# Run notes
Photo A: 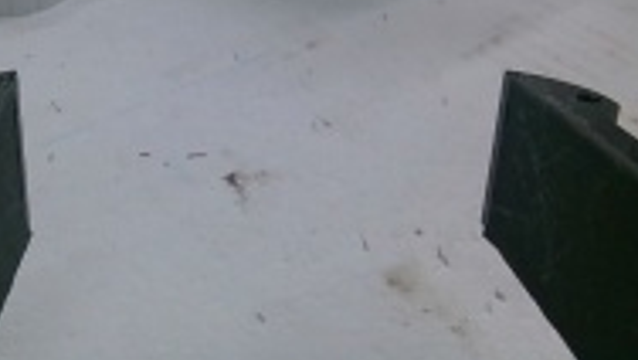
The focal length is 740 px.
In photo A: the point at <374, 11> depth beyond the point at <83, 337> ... 12.8 centimeters
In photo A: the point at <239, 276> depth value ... 18.5 centimeters
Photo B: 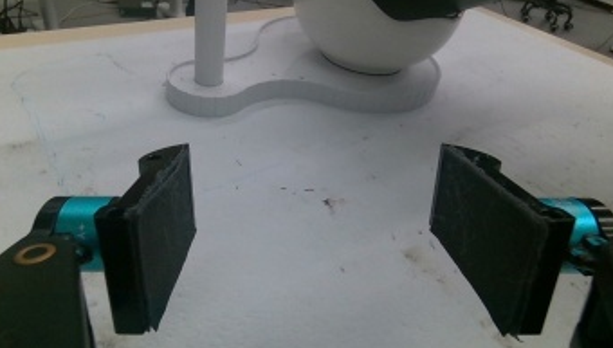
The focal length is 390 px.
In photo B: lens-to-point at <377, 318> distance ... 17.4 centimeters
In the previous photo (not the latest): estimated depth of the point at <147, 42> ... 24.3 centimeters
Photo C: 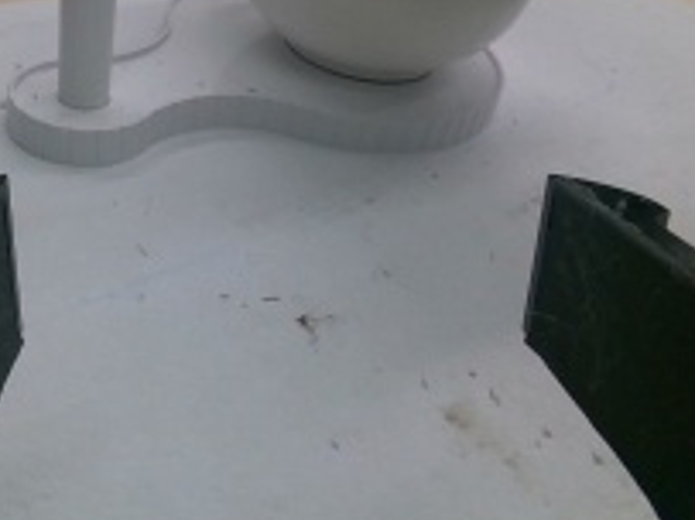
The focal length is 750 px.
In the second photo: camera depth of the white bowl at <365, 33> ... 28.4 centimeters
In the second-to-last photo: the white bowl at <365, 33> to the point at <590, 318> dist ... 24.5 centimeters
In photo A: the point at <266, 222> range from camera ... 20.0 centimeters
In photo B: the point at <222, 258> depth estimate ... 18.0 centimeters
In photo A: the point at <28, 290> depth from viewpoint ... 16.7 centimeters
